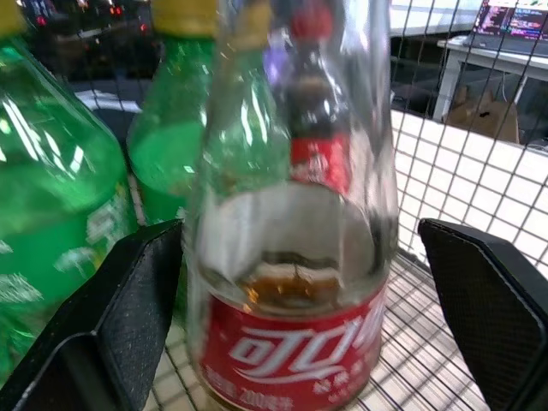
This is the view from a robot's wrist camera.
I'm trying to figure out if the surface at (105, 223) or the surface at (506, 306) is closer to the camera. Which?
The surface at (506, 306).
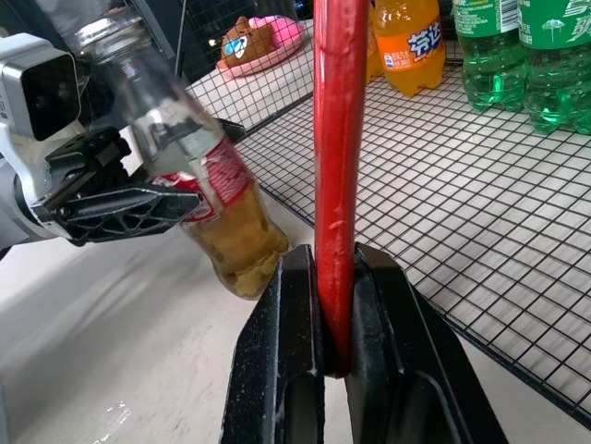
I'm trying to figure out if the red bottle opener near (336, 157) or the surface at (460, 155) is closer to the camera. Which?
The red bottle opener near (336, 157).
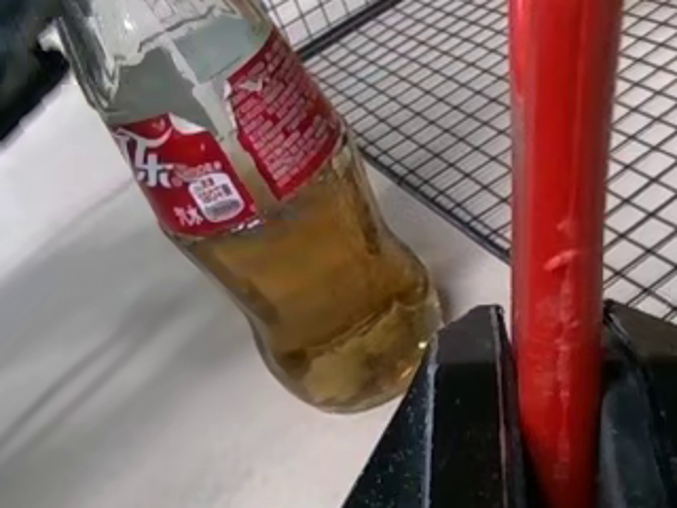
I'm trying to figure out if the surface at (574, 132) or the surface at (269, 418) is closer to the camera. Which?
The surface at (574, 132).
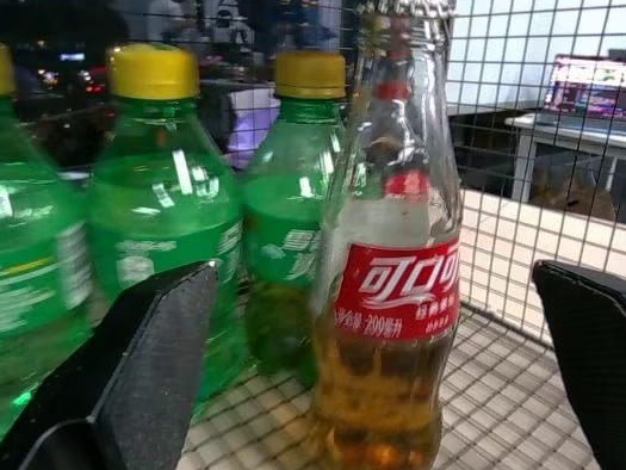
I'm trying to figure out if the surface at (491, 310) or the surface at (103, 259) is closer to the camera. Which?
The surface at (103, 259).
